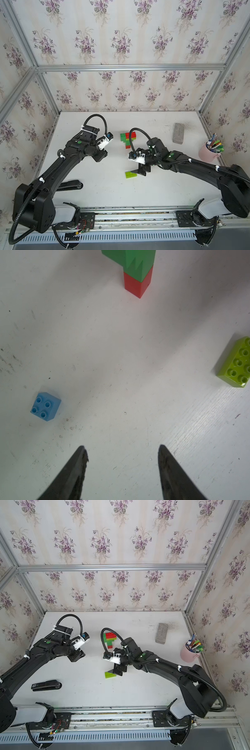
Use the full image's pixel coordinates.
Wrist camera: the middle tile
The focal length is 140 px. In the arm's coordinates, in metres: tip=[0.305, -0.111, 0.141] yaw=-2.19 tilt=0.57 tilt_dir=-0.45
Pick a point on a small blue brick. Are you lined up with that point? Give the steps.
Small blue brick: at (45, 406)
Where the gripper would land: (132, 414)
Error right in the image ≈ -0.131 m
Error up in the image ≈ 0.013 m
Image right, in the arm's axes = (cos(yaw), sin(yaw)) = (cos(-2.19), sin(-2.19)) = (-0.580, -0.814)
Image up, in the arm's axes = (-sin(yaw), cos(yaw)) = (0.814, -0.580)
Move = error right * image right + error up * image up = -0.131 * (-0.580, -0.814) + 0.013 * (0.814, -0.580) = (0.087, 0.099) m
Target = tip + move = (0.305, -0.111) + (0.087, 0.099) = (0.392, -0.012) m
Length of the move = sqrt(0.087^2 + 0.099^2) = 0.132 m
Lined up (within 0.02 m)? 0.132 >= 0.02, so no
